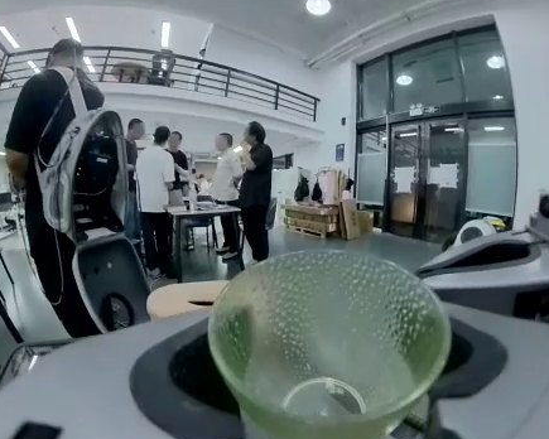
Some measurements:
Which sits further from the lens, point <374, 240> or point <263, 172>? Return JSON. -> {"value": "point <374, 240>"}
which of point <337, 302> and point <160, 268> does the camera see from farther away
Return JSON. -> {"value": "point <160, 268>"}
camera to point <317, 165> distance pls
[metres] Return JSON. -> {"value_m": 5.19}
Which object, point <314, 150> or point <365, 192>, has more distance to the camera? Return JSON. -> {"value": "point <314, 150>"}
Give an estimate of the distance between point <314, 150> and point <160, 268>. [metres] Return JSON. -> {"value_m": 4.71}
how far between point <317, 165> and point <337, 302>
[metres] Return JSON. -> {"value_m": 5.46}
